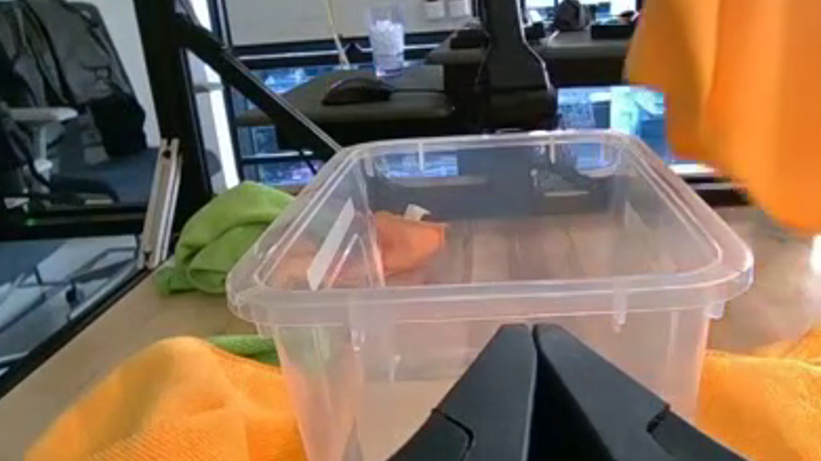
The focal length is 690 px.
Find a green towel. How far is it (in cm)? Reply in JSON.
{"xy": [224, 228], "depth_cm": 60.8}
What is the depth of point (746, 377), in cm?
32.2
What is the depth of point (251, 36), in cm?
341.2
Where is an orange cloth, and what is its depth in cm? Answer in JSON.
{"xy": [182, 426], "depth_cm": 29.1}
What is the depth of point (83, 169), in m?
2.363
